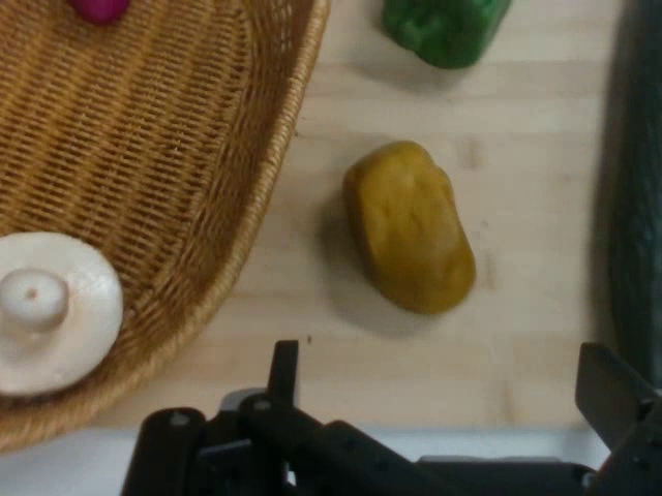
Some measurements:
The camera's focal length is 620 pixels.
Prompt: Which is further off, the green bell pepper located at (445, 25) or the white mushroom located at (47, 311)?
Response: the green bell pepper

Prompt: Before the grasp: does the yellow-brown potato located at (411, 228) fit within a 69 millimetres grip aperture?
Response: yes

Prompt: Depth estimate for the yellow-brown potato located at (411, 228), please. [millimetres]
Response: approximately 305 millimetres

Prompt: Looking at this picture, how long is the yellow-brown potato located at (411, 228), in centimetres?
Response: approximately 9.1 centimetres

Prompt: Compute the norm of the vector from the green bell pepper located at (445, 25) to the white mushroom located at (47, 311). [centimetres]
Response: approximately 25.3 centimetres

